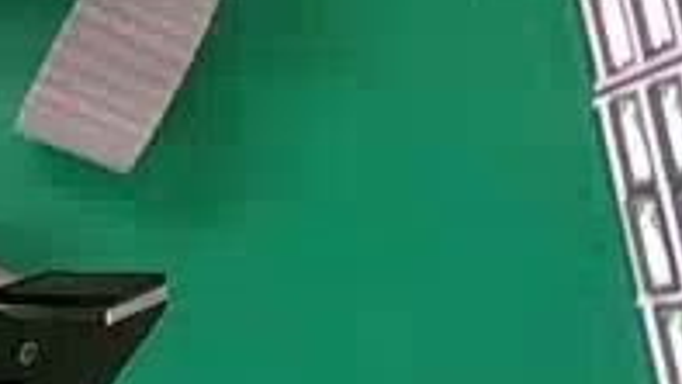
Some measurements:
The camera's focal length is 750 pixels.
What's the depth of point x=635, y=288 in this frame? 56.1 centimeters
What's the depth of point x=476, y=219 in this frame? 51.4 centimeters
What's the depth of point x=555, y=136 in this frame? 55.9 centimeters
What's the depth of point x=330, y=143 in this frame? 48.0 centimeters
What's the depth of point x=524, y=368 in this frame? 50.7 centimeters
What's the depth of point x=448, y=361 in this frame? 48.4 centimeters
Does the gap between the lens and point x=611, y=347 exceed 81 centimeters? No
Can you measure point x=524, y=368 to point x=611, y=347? 8.2 centimeters
